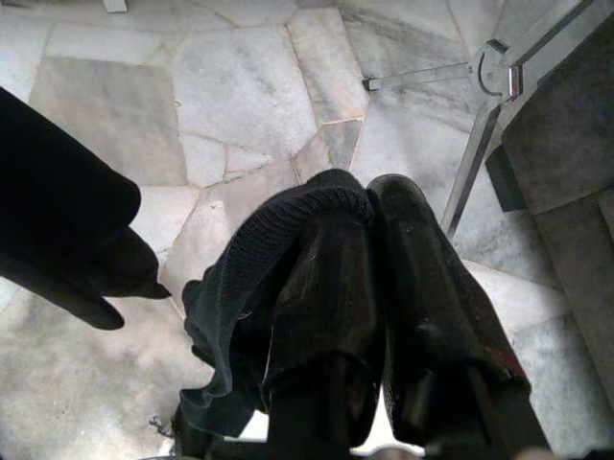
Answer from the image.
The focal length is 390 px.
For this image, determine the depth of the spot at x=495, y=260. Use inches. 31.8 inches
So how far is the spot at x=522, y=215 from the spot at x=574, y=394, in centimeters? 36.7 centimeters
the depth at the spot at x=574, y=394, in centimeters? 75.2 centimeters
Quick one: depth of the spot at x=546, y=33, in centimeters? 43.2 centimeters
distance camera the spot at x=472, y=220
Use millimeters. 824 millimeters
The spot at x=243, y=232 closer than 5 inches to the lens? Yes
